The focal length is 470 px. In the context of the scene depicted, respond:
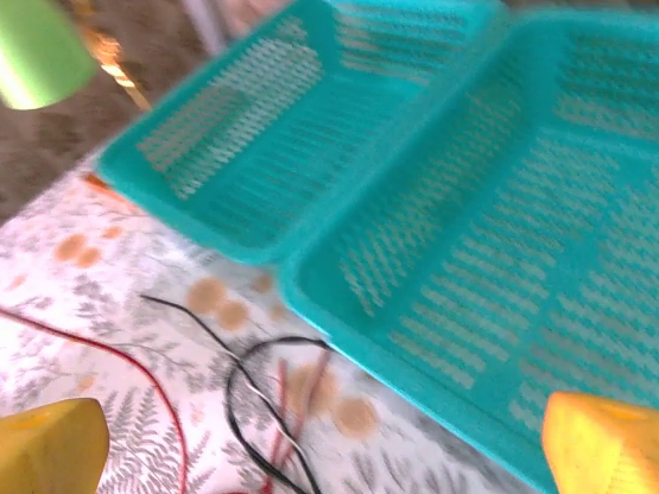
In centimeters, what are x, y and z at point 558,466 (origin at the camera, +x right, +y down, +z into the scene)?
(4.5, 4.3, 9.2)

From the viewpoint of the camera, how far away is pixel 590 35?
385 mm

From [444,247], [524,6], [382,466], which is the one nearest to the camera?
[382,466]

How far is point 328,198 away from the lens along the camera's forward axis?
326mm

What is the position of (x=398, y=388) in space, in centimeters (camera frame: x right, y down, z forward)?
(3.4, 7.1, 23.3)

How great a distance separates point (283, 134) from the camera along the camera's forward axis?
55.9cm

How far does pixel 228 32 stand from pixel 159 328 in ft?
1.92

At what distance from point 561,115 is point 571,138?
0.02 m

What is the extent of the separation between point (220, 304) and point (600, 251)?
323 millimetres

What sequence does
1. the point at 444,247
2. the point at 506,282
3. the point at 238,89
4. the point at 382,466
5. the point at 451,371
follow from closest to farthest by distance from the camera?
1. the point at 382,466
2. the point at 451,371
3. the point at 506,282
4. the point at 444,247
5. the point at 238,89

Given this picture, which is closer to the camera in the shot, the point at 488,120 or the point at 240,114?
the point at 488,120

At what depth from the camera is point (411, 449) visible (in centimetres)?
31.3

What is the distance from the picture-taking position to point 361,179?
328 mm

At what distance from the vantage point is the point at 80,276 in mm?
502

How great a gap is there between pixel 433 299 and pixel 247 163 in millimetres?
283

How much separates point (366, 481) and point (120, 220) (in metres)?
0.41

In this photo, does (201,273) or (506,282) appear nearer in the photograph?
(506,282)

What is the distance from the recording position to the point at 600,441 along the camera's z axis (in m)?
0.08

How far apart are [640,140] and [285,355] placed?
0.36 metres

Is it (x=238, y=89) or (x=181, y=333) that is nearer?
(x=181, y=333)

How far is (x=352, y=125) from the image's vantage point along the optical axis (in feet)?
1.76

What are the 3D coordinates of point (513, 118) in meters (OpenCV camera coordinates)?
(0.170, -0.119, 0.430)

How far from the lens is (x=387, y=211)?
0.34m
